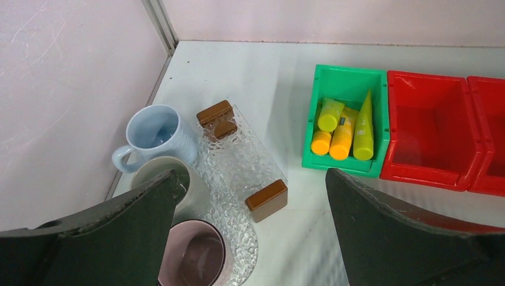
Is the pale blue mug near <160, 134> rightward of where the gripper currently is?
A: No
B: Yes
A: No
how much further does the gripper need to advance to be level with the pink mug near <197, 263>
Report lengths in mm.
26 millimeters
Is the yellow-green tube near <363, 132> located on the left relative to the gripper in this image?
A: No
B: Yes
A: No
Check: the pink mug near <197, 263> lies to the left of the end effector?
A: No
B: Yes
B: Yes
How far does the hand need to go straight ahead to be even with the yellow-green tube near <363, 132>?
A: 368 millimeters
B: 261 millimeters
C: 131 millimeters
D: 185 millimeters
D: 185 millimeters
